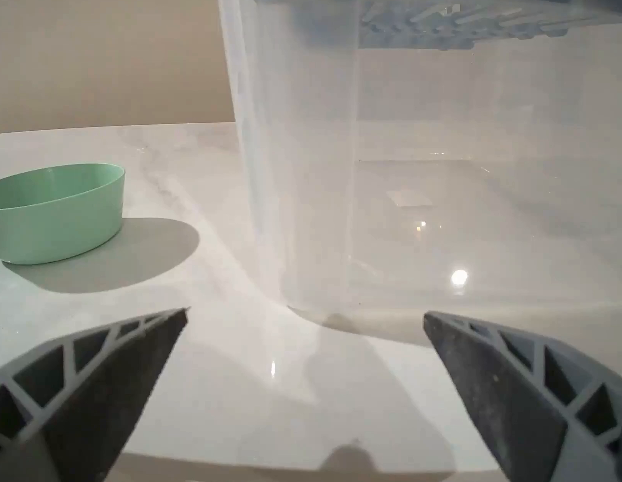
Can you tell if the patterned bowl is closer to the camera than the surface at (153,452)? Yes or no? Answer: I can't spot any patterned bowl.
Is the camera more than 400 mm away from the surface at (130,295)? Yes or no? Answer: no
